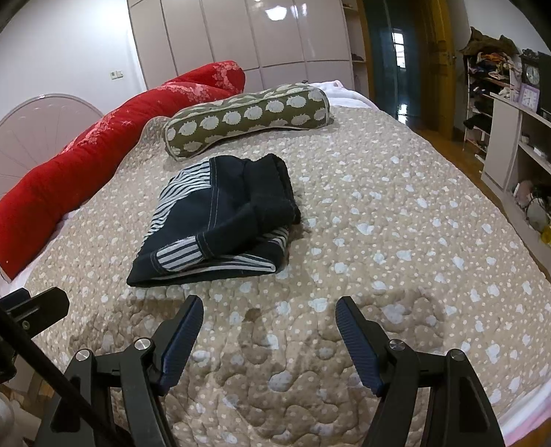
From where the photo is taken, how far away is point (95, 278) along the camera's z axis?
21.9 cm

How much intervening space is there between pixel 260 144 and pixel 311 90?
0.18 metres

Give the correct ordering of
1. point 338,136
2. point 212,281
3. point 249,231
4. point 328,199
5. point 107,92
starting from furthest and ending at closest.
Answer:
point 107,92 → point 338,136 → point 328,199 → point 212,281 → point 249,231

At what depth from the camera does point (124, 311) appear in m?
0.18

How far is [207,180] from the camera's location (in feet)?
0.76

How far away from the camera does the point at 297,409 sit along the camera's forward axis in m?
0.10

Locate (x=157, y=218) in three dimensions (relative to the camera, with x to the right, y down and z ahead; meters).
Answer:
(-0.131, -0.007, 0.227)

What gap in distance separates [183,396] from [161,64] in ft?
8.81

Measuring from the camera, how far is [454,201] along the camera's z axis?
0.22 m

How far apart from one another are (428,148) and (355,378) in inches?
16.41

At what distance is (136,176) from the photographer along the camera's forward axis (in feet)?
1.69

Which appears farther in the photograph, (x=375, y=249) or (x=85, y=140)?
(x=85, y=140)

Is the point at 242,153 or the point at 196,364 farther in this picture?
the point at 242,153

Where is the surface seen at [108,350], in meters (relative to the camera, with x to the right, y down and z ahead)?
(-0.160, 0.119, 0.146)

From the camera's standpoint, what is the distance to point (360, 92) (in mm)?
2162

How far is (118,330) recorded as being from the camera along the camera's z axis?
6.39 inches

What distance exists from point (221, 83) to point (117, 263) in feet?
4.14

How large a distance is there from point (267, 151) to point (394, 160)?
237 millimetres

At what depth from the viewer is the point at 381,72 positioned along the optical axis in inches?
89.07

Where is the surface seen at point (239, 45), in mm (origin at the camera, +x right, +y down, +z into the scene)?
(-318, -1697, 1629)

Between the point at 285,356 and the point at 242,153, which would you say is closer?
the point at 285,356

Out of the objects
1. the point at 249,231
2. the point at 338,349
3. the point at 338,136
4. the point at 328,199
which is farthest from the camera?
the point at 338,136

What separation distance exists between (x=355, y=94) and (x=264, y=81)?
1290mm
